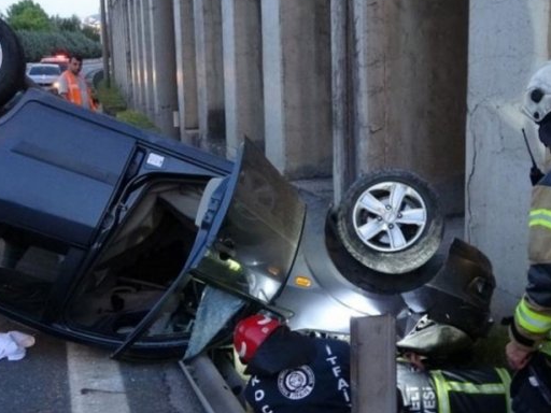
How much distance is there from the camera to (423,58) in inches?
312

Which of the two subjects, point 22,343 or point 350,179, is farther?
point 350,179

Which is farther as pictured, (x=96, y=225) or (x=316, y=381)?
(x=96, y=225)

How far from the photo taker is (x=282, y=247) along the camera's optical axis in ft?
14.8

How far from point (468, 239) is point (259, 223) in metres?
2.35

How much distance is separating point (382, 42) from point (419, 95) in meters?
0.57

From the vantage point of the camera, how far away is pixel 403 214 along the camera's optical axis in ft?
15.8

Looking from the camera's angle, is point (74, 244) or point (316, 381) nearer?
point (316, 381)

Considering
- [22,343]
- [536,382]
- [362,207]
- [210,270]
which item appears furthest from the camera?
[22,343]

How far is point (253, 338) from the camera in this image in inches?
143

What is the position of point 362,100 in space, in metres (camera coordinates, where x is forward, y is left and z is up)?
(7.89, -0.74, 0.91)

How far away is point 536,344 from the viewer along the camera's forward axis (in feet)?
10.2

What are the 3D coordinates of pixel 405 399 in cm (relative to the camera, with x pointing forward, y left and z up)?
(399, -57, -84)

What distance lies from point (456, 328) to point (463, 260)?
1.33 feet

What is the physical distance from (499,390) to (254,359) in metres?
1.16

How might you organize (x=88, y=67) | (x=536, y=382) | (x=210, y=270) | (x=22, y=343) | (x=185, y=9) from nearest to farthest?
(x=536, y=382) → (x=210, y=270) → (x=22, y=343) → (x=185, y=9) → (x=88, y=67)

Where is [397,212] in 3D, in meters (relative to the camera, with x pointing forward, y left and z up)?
(4.82, -0.64, -0.03)

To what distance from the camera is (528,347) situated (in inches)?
123

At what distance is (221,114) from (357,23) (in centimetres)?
788

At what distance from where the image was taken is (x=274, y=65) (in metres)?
10.7

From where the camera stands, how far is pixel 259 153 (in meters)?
4.83

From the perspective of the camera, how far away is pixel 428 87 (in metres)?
8.00

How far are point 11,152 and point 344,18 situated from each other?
152 inches
